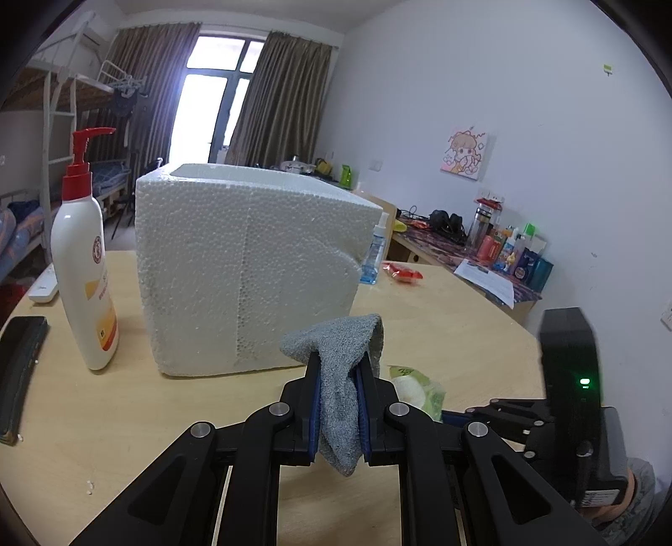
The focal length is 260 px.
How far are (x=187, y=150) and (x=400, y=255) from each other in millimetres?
3284

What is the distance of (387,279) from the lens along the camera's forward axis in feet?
1.658

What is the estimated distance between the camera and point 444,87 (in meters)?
1.254

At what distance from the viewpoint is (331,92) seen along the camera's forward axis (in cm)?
274.1

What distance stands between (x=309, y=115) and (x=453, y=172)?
101.90 inches

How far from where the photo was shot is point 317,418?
8.2 cm

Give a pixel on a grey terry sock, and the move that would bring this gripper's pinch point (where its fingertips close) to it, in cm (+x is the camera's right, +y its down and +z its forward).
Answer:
(342, 378), offset (0.2, -0.1, -3.4)

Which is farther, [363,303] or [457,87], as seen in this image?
[457,87]

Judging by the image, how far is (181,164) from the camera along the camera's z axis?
0.203m

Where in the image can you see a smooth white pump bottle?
(82, 261)

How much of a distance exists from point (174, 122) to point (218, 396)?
12.395 ft

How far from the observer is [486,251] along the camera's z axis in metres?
1.031

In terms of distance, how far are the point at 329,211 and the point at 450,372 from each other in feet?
0.812

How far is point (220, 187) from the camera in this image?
0.423 feet

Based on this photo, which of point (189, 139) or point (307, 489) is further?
point (189, 139)

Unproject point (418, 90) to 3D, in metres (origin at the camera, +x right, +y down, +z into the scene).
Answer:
(0.622, -1.547, 1.466)

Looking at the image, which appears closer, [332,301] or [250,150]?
[332,301]

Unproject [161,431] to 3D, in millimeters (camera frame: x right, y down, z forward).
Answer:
(-130, 103, 138)

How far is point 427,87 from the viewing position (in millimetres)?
1386
